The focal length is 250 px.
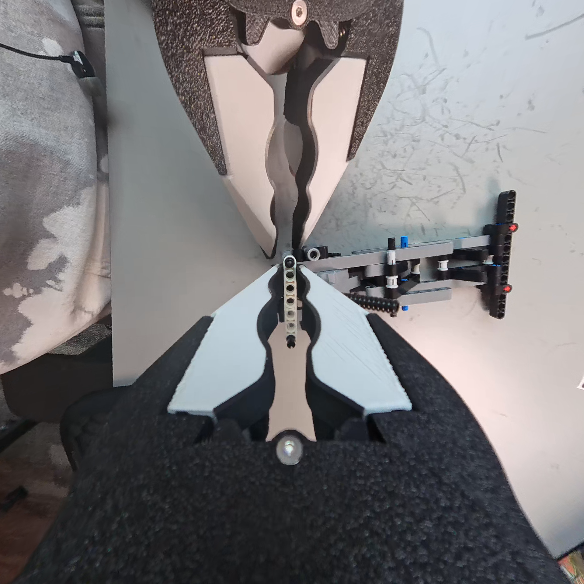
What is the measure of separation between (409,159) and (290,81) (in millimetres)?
112

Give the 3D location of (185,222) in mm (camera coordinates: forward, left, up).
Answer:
(204, 89, 58)

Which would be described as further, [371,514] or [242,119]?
[242,119]

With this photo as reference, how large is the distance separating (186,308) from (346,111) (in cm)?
19.0

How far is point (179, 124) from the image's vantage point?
0.614 ft

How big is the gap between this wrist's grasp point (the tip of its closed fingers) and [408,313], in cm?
13.0

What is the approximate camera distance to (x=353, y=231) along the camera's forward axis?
0.20 meters

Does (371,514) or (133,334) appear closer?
(371,514)

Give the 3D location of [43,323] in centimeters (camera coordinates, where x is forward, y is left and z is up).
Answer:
(19.4, 19.7, -2.5)

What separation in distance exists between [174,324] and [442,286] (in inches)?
9.07

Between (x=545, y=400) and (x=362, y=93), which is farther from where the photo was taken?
(x=545, y=400)

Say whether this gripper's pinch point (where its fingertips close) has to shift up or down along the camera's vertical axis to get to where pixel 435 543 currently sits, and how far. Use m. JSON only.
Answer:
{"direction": "down", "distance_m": 0.055}

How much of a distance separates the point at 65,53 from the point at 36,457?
165.5cm

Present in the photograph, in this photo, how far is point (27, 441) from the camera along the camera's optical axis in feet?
3.57

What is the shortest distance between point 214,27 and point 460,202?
7.90 inches

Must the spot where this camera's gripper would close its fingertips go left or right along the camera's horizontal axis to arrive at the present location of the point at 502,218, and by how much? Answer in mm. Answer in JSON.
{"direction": "right", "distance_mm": 164}

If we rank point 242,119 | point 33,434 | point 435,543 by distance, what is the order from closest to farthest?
point 435,543, point 242,119, point 33,434

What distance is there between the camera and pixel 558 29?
0.559ft

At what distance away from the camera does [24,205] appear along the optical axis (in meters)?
0.15

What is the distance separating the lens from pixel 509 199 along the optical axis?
0.19m

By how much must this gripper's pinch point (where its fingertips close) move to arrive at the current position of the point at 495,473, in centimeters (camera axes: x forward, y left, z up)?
(-10.1, -4.3, -5.3)

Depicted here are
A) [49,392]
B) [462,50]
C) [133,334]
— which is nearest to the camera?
[462,50]

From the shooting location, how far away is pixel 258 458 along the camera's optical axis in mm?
50

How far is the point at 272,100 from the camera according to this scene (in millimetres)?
101

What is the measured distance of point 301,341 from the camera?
22.8cm

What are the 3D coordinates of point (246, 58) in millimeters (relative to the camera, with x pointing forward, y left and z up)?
(90, 17, 86)
